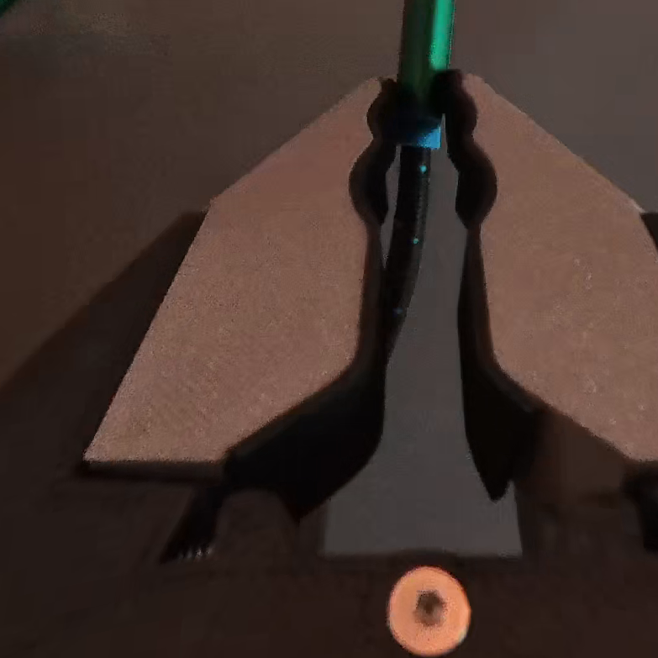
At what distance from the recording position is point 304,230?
0.305 feet

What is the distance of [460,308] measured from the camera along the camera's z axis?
0.294 ft

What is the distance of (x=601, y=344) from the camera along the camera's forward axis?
2.97 inches

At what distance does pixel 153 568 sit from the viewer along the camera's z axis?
6.5cm

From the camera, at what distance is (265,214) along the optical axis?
9.6 centimetres

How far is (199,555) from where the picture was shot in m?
0.07
